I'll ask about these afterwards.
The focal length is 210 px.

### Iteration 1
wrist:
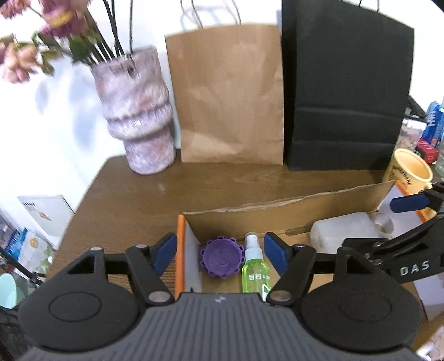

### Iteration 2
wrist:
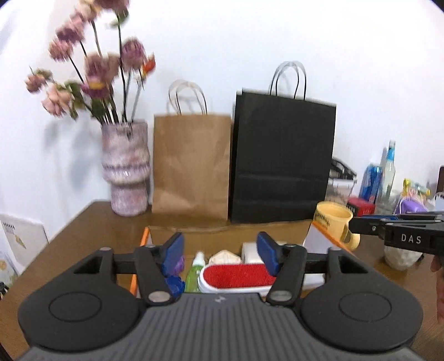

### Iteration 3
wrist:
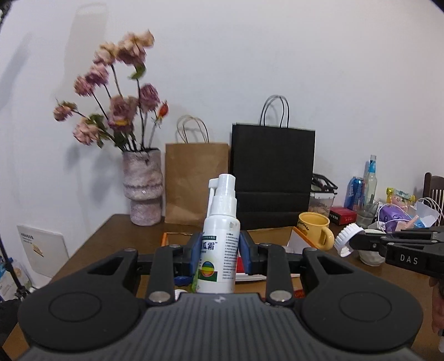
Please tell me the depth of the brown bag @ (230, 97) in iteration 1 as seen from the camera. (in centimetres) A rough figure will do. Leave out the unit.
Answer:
34
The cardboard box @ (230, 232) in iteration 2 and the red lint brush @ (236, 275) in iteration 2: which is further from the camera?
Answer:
cardboard box
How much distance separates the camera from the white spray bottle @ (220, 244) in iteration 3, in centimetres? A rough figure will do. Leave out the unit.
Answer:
13
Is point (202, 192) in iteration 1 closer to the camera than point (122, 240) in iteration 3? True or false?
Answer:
True.
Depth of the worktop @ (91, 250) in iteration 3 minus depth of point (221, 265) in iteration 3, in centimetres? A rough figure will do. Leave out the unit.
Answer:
33
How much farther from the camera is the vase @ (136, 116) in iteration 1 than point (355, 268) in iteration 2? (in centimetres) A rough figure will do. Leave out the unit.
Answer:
24
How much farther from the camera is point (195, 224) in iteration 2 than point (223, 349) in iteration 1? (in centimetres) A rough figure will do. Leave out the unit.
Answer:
46
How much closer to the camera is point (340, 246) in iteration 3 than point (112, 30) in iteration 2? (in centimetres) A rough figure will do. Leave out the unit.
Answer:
24
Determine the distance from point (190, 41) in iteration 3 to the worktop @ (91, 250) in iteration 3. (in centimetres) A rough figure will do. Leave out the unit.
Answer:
72
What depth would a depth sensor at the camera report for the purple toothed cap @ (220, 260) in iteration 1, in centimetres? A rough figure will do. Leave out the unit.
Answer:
24
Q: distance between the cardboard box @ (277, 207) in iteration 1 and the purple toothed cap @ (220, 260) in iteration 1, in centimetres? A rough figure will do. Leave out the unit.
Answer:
9
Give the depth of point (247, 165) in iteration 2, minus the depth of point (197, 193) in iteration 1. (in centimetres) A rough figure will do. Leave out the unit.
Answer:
12
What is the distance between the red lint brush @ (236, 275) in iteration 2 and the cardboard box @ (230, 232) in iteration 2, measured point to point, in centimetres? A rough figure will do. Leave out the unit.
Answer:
11
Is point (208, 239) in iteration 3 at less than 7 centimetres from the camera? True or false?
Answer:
False.
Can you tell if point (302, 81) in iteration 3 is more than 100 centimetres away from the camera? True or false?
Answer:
False.
